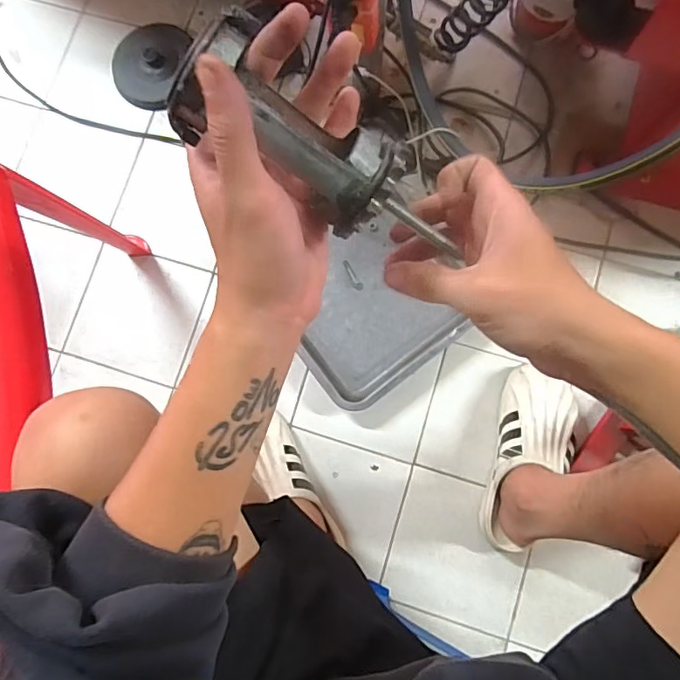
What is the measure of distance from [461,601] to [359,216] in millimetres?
719

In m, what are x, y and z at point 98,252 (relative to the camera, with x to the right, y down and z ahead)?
(-0.427, -0.154, 0.911)

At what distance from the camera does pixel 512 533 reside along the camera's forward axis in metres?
0.726

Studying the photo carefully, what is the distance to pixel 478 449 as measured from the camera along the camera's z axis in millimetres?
810

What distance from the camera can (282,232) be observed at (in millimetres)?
243

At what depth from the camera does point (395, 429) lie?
0.827 meters

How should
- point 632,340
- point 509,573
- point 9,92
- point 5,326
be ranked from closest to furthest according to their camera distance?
point 632,340
point 5,326
point 509,573
point 9,92

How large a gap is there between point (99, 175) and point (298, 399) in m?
0.620

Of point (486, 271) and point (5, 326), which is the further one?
point (5, 326)

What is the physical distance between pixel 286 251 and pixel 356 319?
602 millimetres

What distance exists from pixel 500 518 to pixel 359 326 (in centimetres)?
35.8

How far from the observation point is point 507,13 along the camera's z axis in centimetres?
93.8

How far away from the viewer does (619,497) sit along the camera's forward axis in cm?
47.7

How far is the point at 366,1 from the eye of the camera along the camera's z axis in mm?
651

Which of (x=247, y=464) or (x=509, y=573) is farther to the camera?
(x=509, y=573)

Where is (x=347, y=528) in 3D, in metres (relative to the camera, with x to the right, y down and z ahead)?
(0.012, 0.293, 0.806)

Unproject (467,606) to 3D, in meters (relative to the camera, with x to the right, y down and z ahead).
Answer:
(0.192, 0.402, 0.785)

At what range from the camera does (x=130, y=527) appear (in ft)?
0.858

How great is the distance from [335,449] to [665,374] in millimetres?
615

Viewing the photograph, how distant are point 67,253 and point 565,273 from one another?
2.840 feet

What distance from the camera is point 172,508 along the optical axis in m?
0.264

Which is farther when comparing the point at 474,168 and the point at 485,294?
the point at 474,168

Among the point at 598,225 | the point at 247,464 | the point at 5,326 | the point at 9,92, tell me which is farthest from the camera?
the point at 9,92
